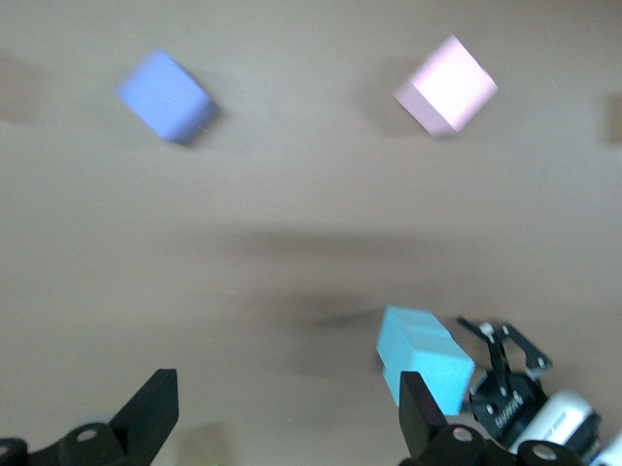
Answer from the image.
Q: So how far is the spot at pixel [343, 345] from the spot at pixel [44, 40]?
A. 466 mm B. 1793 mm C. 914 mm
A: A
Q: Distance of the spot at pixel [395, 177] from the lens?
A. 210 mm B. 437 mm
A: B
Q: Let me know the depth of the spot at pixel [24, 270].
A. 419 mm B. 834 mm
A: A
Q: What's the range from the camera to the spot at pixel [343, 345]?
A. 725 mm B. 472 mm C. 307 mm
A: B
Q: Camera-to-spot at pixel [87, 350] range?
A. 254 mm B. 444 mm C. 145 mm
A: B
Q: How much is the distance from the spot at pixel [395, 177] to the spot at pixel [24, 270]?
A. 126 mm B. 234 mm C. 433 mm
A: C
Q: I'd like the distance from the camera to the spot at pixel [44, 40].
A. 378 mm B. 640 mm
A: A
